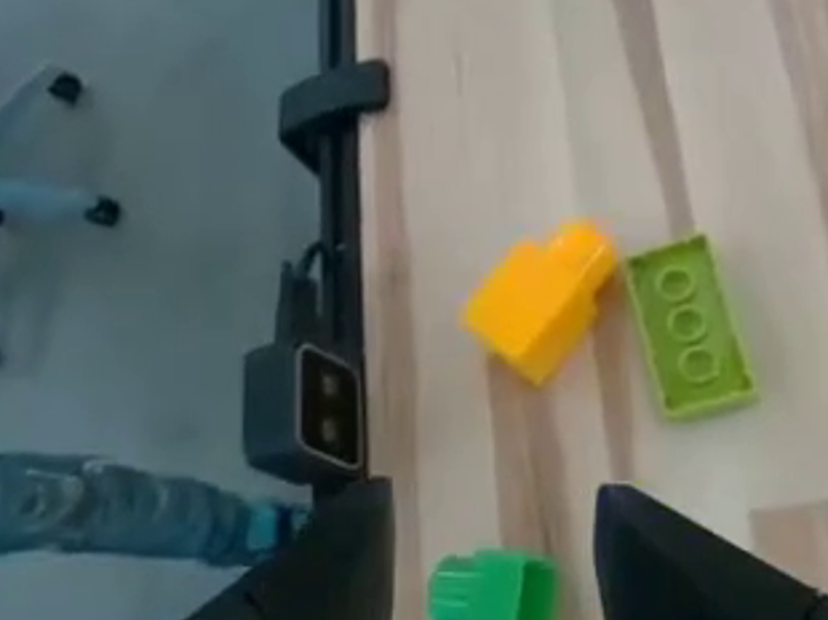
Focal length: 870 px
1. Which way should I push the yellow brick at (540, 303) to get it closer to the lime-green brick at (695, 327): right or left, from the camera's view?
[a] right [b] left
a
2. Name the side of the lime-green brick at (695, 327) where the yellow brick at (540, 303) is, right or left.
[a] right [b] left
b
